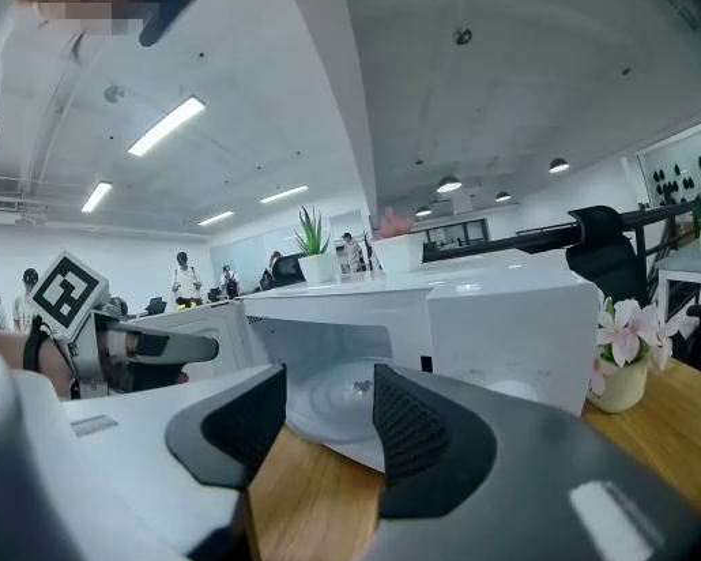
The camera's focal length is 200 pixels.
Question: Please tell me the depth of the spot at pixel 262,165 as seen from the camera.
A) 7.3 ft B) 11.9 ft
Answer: B)

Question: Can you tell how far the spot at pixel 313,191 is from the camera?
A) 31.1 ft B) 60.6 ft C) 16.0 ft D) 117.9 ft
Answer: C)

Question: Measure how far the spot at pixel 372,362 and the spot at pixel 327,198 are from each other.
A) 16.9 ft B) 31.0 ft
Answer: A)

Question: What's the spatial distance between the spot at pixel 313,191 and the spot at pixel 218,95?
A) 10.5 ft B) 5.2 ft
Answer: A)

